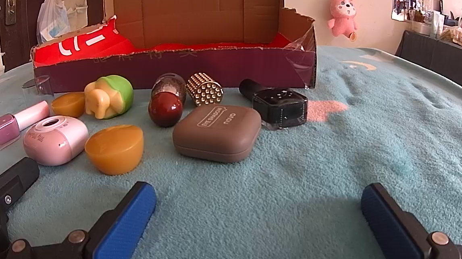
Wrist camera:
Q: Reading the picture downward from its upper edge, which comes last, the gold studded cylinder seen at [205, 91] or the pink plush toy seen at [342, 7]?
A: The gold studded cylinder
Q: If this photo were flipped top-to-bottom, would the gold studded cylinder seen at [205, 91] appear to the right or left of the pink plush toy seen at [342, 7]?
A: Left
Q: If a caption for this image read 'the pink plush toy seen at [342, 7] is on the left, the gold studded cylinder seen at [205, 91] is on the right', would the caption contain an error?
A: Yes
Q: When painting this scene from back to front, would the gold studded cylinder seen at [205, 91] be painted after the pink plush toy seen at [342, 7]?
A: Yes
